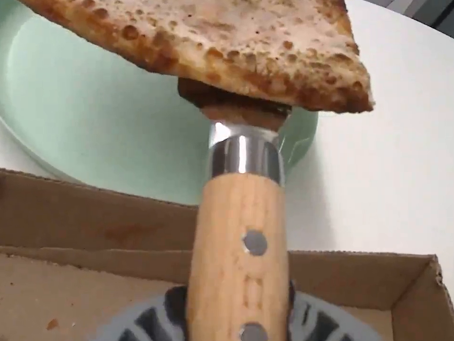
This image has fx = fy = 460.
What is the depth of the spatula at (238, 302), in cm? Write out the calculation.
Physical span ≈ 2.1 cm
Edges: (186, 304), (288, 301)
Apparent span = √((288 - 186)² + (304 - 301)²) = 102 px
Distance = focal length × physical span / apparent span = 460 × 2.1 / 102 = 9.5 cm
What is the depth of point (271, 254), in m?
0.10
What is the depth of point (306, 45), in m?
0.15
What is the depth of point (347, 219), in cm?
25.5
